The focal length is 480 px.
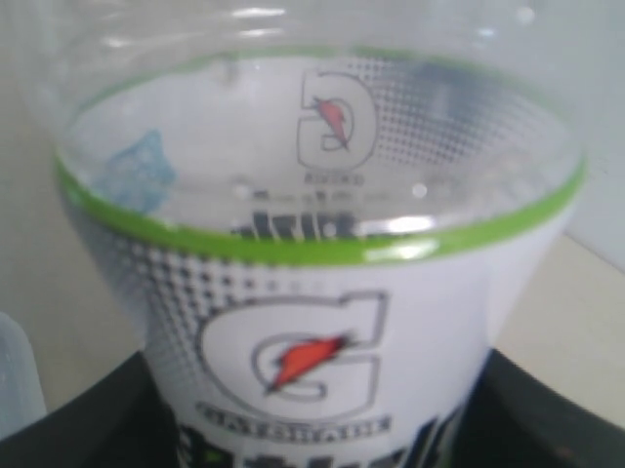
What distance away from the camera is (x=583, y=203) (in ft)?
0.854

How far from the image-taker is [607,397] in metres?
0.214

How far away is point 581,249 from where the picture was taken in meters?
0.276

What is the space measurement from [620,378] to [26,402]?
0.820ft

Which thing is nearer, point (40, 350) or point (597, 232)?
point (40, 350)

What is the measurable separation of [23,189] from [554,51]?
28.1 cm

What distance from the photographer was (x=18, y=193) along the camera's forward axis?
0.260 meters

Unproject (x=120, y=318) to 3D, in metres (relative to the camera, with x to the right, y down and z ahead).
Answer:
(-0.084, 0.046, 0.214)

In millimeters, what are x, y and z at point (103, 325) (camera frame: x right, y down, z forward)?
(-90, 48, 211)

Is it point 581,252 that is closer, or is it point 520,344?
point 520,344

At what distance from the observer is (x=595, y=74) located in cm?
22.4

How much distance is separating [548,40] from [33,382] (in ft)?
0.879

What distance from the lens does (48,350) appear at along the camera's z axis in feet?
0.653

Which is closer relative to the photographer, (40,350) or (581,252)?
(40,350)

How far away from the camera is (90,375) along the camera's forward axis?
0.194 m

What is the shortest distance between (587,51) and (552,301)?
0.403 feet

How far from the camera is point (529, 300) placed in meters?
0.248

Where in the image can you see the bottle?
(312, 244)
